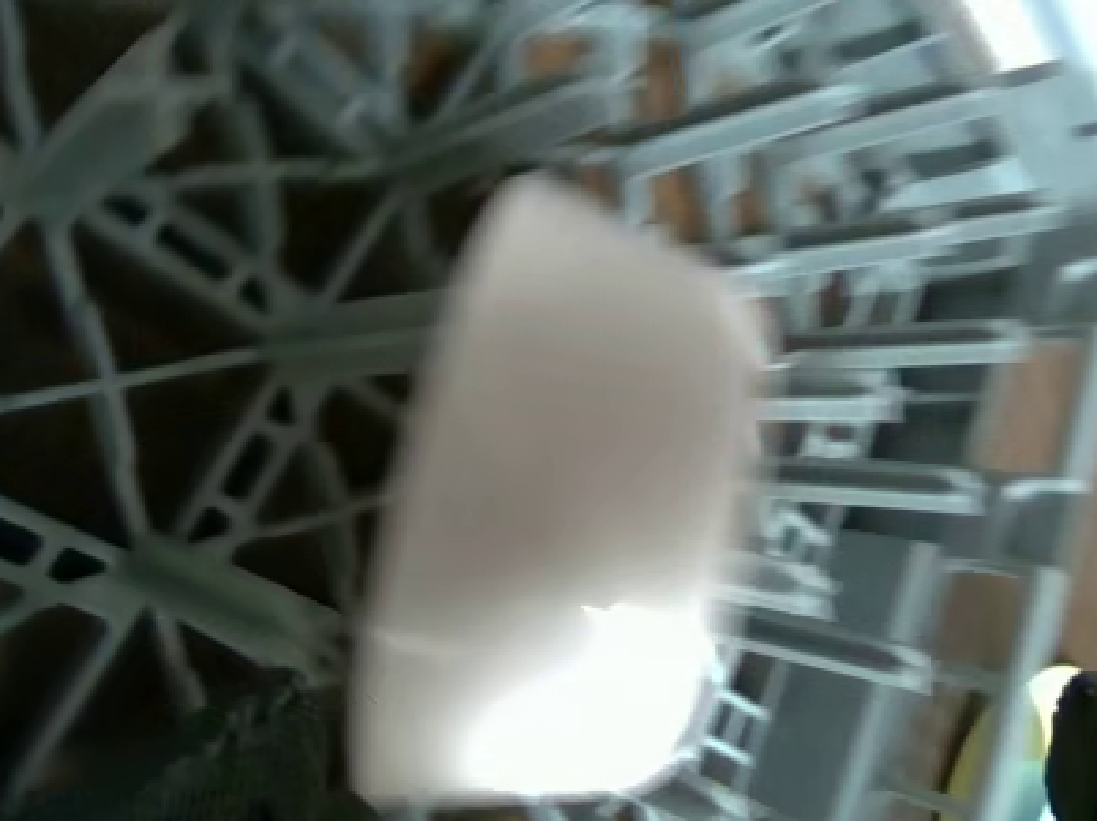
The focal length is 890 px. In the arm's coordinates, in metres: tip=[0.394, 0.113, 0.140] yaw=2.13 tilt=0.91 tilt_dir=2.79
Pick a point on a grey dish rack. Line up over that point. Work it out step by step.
Grey dish rack: at (126, 137)
Where the gripper would land: (462, 659)
Gap right in the image ≈ -0.024 m
Gap up in the image ≈ 0.089 m
Image right, in the arm's axes = (cos(yaw), sin(yaw)) = (cos(2.13), sin(2.13)) = (-0.531, 0.848)
Image up, in the arm's axes = (-sin(yaw), cos(yaw)) = (-0.848, -0.531)
Move = gap right × image right + gap up × image up = -0.024 × (-0.531, 0.848) + 0.089 × (-0.848, -0.531) = (-0.063, -0.068) m
Goal = tip + move = (0.394, 0.113) + (-0.063, -0.068) = (0.331, 0.045) m
Distance to move = √((-0.063)² + (-0.068)²) = 0.093 m
Lined up before moving (within 0.02 m)? 0.093 ≥ 0.02, so no
